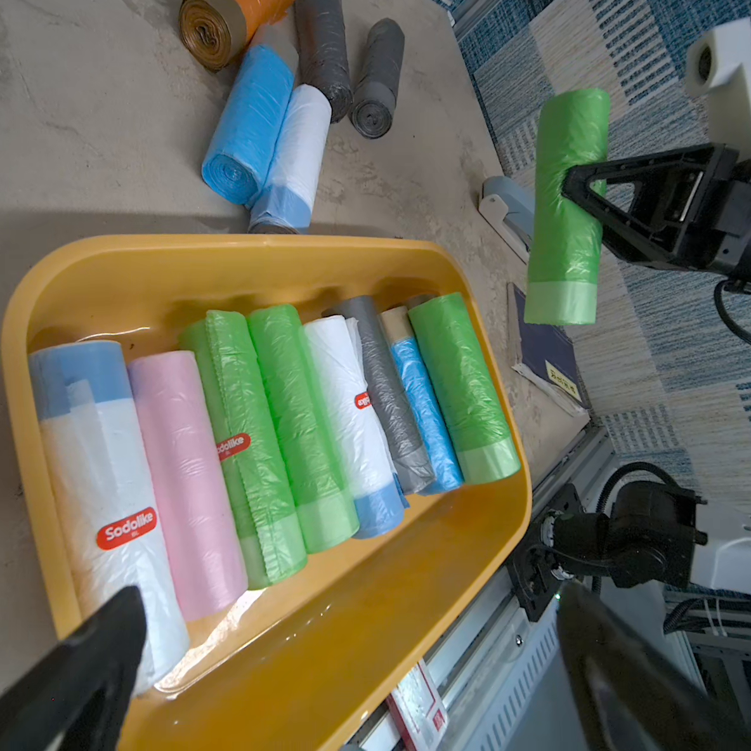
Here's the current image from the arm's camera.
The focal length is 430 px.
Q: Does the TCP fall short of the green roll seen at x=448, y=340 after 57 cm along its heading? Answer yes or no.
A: No
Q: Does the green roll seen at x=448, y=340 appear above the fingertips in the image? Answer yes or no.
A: Yes.
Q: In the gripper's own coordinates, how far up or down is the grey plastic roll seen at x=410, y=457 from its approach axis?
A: You'd move 11.9 cm down.
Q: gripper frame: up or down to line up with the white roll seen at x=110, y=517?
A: For pointing at the white roll seen at x=110, y=517, the required vertical shift in gripper coordinates is down.
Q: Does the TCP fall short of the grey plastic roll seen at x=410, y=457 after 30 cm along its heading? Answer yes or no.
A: No
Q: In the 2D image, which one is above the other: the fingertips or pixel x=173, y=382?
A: In the 2D image, pixel x=173, y=382 is above the fingertips.
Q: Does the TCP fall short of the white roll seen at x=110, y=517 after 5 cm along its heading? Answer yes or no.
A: Yes
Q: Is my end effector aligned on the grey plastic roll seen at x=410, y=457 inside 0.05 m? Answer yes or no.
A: No
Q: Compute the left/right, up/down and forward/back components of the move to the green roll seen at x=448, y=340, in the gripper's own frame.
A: It's 7.6 cm right, 5.5 cm down and 25.2 cm forward in the gripper's frame.
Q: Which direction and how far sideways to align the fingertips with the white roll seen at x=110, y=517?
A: Approximately 10.8 cm left.
